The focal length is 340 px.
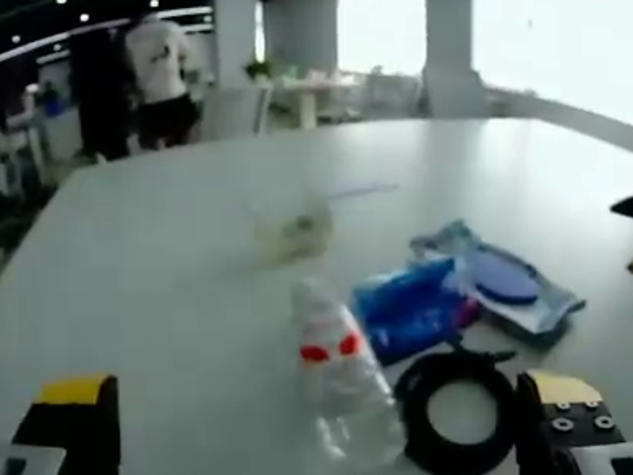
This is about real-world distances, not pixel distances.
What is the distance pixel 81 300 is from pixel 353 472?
0.352m

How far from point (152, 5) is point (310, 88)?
3.974 m

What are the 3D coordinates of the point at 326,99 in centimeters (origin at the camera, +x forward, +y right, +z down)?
(339.7, 10.3, -143.6)

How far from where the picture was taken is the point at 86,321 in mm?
309

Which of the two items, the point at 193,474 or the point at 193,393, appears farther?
the point at 193,393

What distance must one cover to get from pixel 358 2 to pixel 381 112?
216.3 cm

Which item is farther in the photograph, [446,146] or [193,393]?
[446,146]

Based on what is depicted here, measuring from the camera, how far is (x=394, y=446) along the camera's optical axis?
199 mm

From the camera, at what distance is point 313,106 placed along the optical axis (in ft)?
11.792

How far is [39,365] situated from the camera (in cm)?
24.3

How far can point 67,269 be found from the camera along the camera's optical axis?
1.300 ft

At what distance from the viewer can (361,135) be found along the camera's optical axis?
1.058m

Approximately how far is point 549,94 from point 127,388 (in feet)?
8.956

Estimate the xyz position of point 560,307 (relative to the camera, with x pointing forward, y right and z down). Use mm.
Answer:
(282, 250, 72)

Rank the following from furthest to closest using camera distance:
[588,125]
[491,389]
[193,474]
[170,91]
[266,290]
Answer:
1. [170,91]
2. [588,125]
3. [266,290]
4. [491,389]
5. [193,474]

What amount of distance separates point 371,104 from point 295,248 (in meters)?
2.523

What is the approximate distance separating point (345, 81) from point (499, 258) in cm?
332.3

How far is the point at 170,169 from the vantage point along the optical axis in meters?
0.794

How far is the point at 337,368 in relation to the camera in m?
0.213

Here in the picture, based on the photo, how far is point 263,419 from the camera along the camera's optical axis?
227 millimetres

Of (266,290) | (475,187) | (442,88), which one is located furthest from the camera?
(442,88)

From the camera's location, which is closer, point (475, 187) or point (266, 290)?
point (266, 290)

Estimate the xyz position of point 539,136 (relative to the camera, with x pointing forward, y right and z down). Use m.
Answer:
(1.211, 0.964, -0.429)
